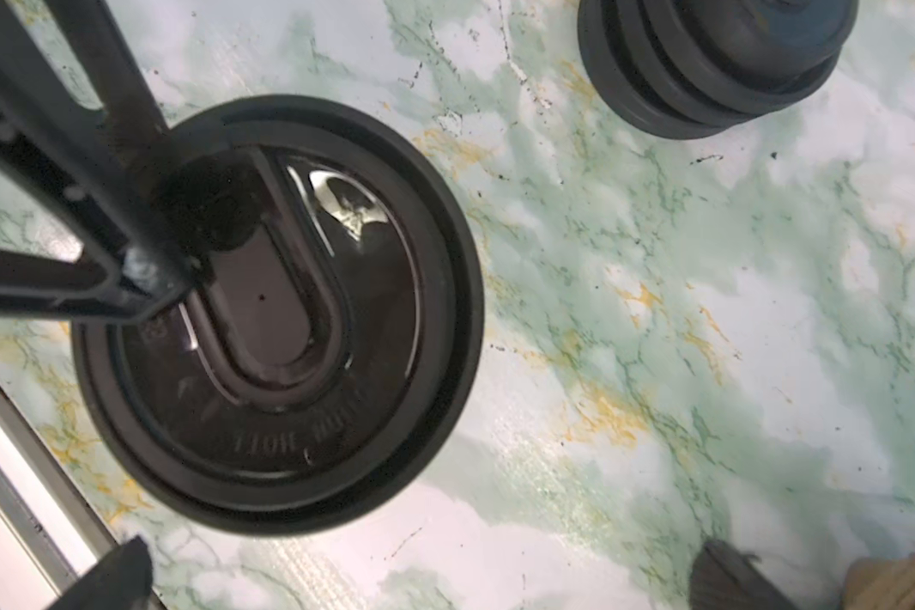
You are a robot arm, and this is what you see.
(1) Quick check: fingertips to the takeout coffee near column 278, row 359, along the approach axis, how far? Roughly is fine. Answer in a sentence.
Solution: The fingertips would draw even with the takeout coffee near column 278, row 359 after a forward move of 0.03 metres.
(2) Right or left: which way to slide the gripper toward the lid near column 278, row 421? Answer in a sentence.
Solution: The lid near column 278, row 421 is positioned to the gripper's left.
(3) The takeout coffee near column 278, row 359 is to the right of the end effector, true? Yes or no?
Solution: no
(4) Still short of the lid near column 278, row 421 after the jaws advance 0.043 metres straight ahead? Yes or no?
Solution: no
